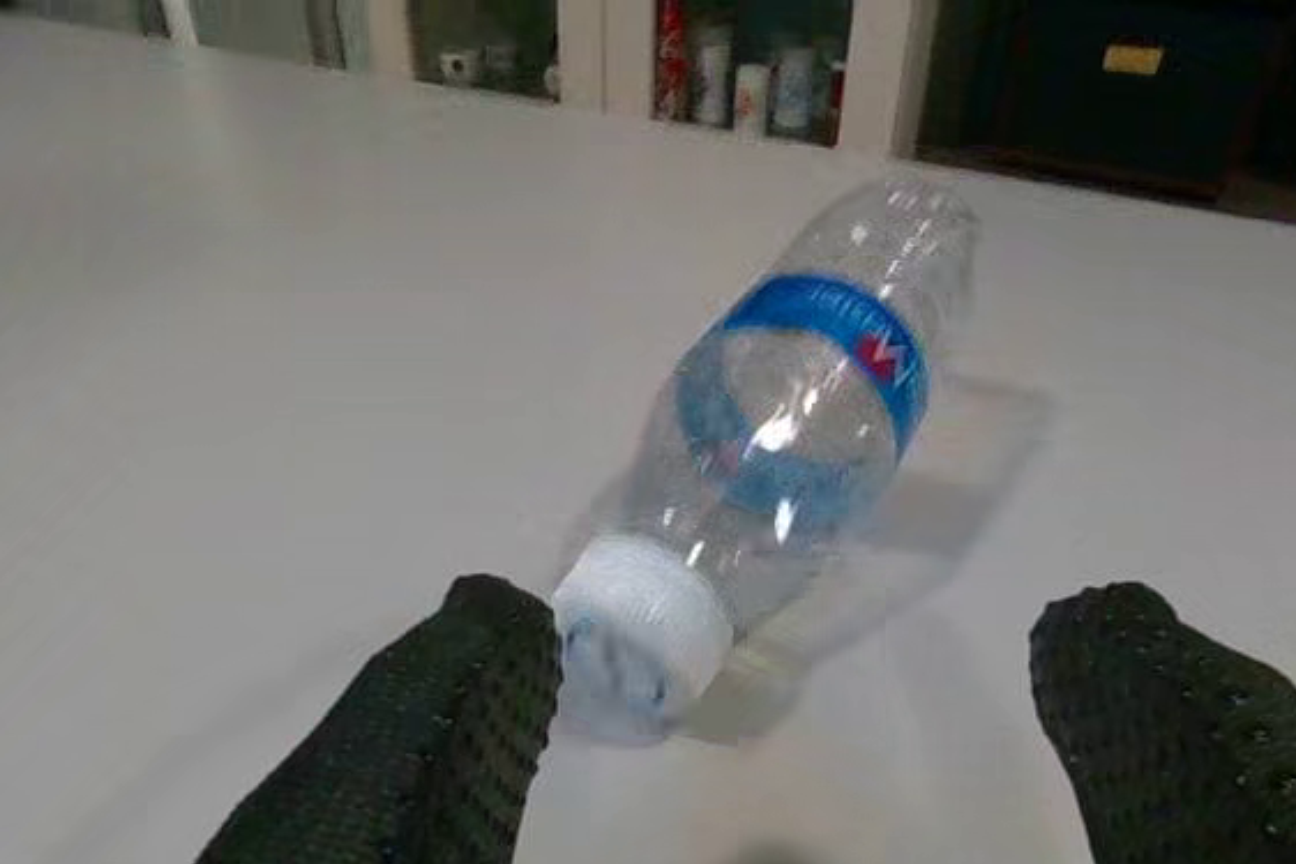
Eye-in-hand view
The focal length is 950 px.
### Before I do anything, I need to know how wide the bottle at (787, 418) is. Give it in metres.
0.047 m.

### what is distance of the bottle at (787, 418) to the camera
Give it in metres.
0.175 m.

